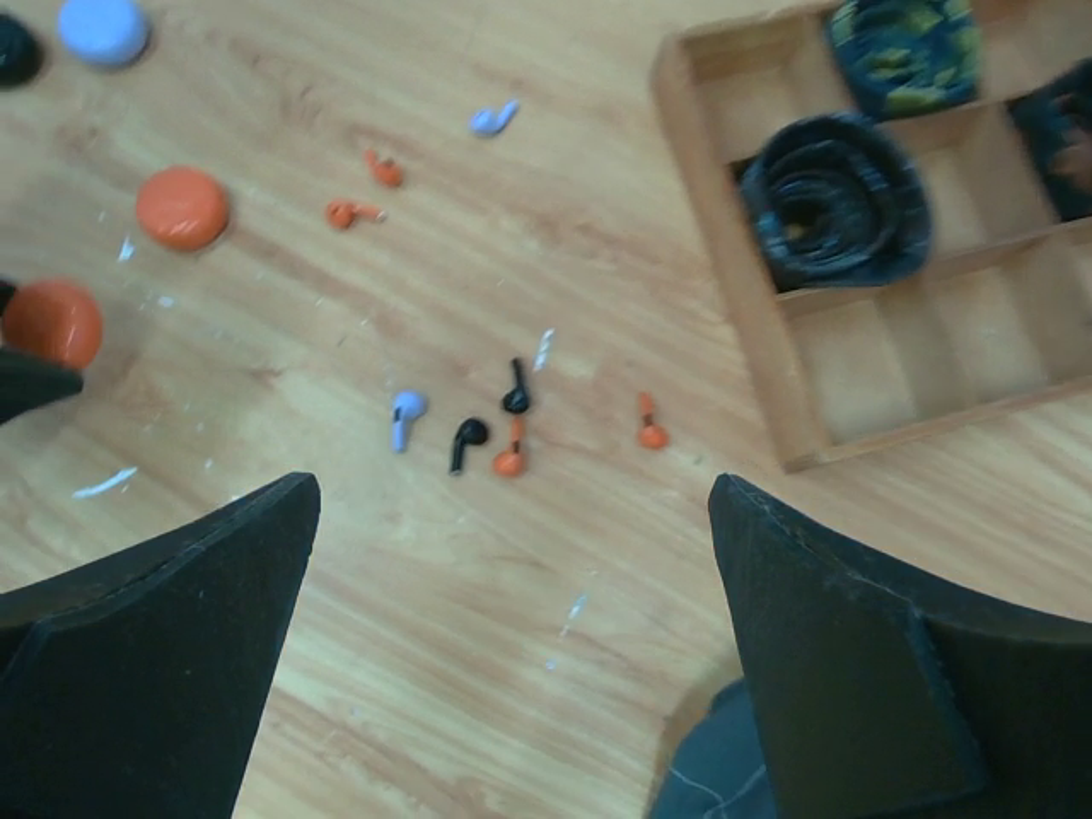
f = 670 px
one word, left or right: which side of the lilac earbud seen at 412,405 is the small orange earbud seen at 654,435 on in the picture?
Options: left | right
right
If the robot picked up the orange disc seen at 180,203, which horizontal direction would it need to carry it to reach the lilac earbud seen at 412,405?
Options: right | left
right
Which side of the black earbud seen at 471,434 is the orange disc on in the image, left or right?
Options: left | right
left
Ignoring left and right, is the orange disc up or down from the black earbud seen at 471,434 in the picture?
Options: up | down
up
With the gripper camera view in mind, would the orange disc be wider than 3 centimeters?
Options: Yes | No
Yes
